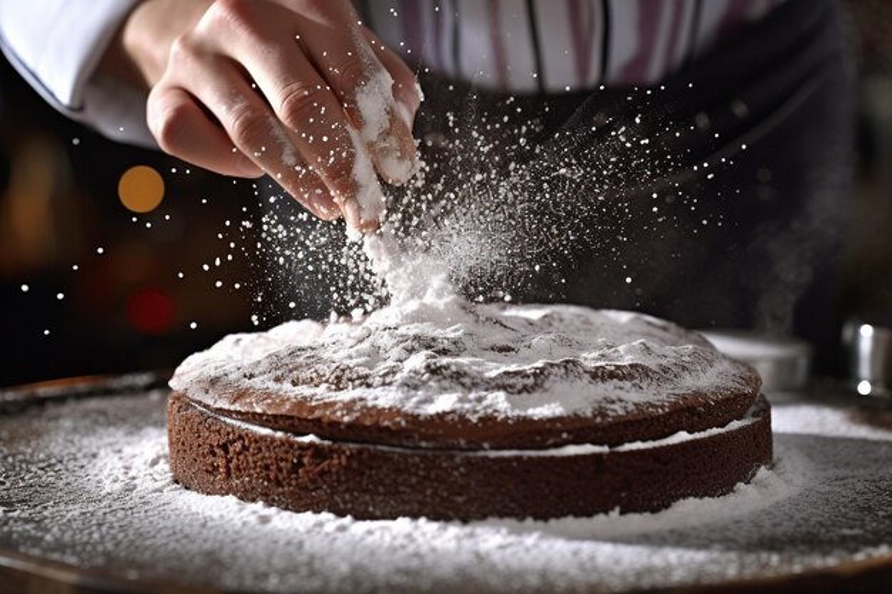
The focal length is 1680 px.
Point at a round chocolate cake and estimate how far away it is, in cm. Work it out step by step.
Position in the image: (468, 415)
Edges: (168, 415), (767, 410)
Size in pixels = sqrt((767 - 168)^2 + (415 - 410)^2) = 599 px
Physical size: about 22.8 cm
Distance from the camera = focal length * physical size / size in pixels = 1680 * 22.8 / 599 = 63.9 cm
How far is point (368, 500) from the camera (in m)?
0.623
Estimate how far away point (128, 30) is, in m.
0.887
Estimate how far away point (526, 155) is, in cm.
74.0
